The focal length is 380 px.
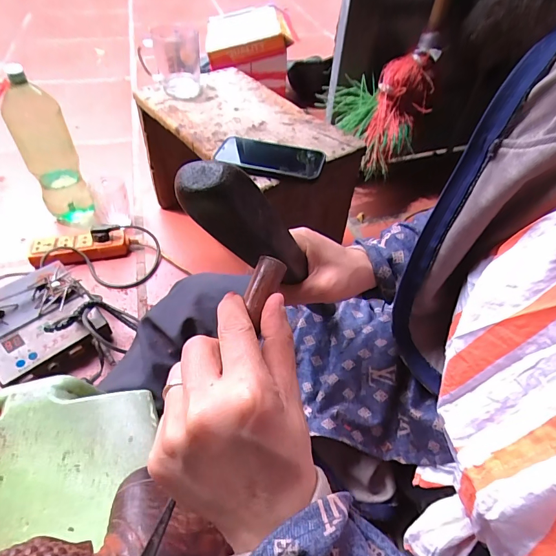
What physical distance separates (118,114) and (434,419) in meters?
1.129

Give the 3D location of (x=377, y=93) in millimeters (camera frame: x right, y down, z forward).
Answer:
(217, -403, 827)

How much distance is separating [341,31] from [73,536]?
97.1cm

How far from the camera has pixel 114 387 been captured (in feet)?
1.564

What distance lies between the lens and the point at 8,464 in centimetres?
31.6

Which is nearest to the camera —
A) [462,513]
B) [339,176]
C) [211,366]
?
[211,366]

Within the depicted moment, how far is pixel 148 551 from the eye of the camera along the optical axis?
19.0 cm

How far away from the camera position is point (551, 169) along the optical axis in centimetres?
22.5

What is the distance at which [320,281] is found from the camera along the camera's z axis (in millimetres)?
325

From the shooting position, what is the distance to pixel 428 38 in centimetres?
79.4

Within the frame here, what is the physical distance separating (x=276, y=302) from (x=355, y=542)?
0.127 meters

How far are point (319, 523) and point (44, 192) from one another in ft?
2.922

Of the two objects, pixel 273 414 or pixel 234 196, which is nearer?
pixel 273 414

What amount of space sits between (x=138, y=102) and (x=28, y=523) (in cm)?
65.1

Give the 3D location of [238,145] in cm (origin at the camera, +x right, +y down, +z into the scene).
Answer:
(-6.0, -20.3, 57.9)

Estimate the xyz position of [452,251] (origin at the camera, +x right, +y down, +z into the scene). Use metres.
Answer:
(0.132, -0.020, 0.287)

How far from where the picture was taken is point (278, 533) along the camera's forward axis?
170mm

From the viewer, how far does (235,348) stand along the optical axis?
0.186 m

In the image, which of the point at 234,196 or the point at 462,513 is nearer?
the point at 234,196

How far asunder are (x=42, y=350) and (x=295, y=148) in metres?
0.516

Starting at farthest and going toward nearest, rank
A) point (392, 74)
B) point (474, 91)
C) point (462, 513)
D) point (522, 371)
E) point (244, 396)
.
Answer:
point (474, 91) → point (392, 74) → point (462, 513) → point (522, 371) → point (244, 396)

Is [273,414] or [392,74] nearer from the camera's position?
[273,414]

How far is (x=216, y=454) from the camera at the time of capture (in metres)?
0.168
